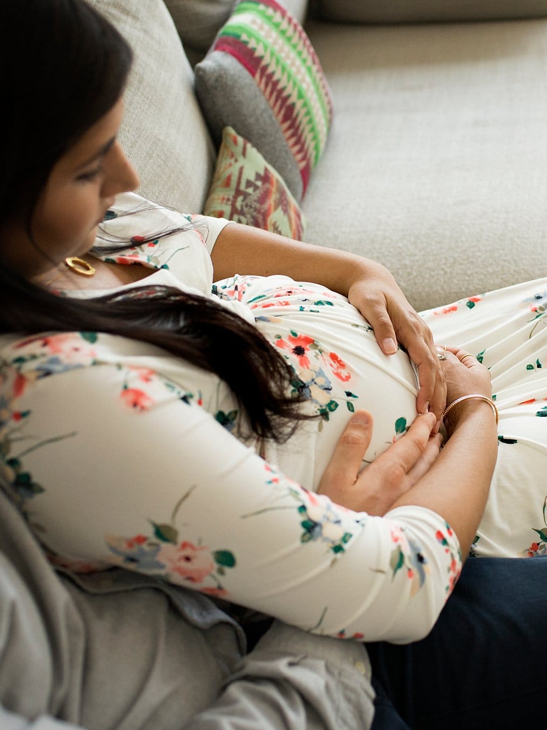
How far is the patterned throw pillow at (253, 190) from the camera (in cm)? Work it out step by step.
Endpoints: (204, 203), (303, 231)
Actual span ≈ 19.5 cm
Span in pixels = √((303 - 204)² + (231 - 203)²) = 103 px
Focal length ≈ 820 px
Distance from the camera = focal length · actual span / span in pixels = 820 · 19.5 / 103 = 155.2 cm
